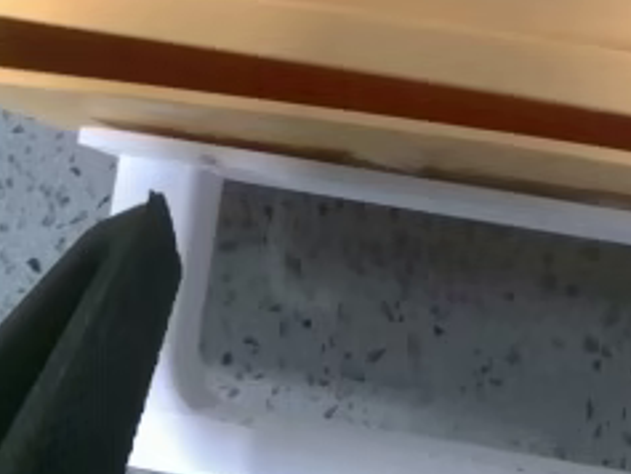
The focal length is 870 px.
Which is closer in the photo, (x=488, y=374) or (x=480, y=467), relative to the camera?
(x=480, y=467)

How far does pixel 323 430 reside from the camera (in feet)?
0.527

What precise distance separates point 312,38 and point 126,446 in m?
0.055

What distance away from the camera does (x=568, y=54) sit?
105mm

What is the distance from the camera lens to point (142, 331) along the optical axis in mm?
113

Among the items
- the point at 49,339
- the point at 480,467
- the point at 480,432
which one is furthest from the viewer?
the point at 480,432

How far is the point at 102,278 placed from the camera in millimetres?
104

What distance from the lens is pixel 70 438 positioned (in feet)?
0.294

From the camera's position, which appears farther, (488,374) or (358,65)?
(488,374)

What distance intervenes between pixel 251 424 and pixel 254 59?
7.3 centimetres

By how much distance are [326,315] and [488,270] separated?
0.120ft

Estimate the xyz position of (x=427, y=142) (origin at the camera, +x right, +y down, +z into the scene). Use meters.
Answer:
(0.014, -0.012, 0.110)

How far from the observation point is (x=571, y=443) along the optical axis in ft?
0.585

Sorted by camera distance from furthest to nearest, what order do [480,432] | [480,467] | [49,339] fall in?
[480,432]
[480,467]
[49,339]

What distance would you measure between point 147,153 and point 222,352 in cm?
5.8

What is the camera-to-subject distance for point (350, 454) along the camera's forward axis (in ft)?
0.510

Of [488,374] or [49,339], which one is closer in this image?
[49,339]

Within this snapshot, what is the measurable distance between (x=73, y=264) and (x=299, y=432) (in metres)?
0.068

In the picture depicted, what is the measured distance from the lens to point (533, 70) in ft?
0.347

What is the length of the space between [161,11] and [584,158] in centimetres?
5.7

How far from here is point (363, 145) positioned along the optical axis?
0.117 meters

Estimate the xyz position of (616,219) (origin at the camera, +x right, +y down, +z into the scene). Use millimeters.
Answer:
(49, -3, 135)

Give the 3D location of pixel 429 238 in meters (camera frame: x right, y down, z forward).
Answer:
(0.025, 0.000, 0.186)
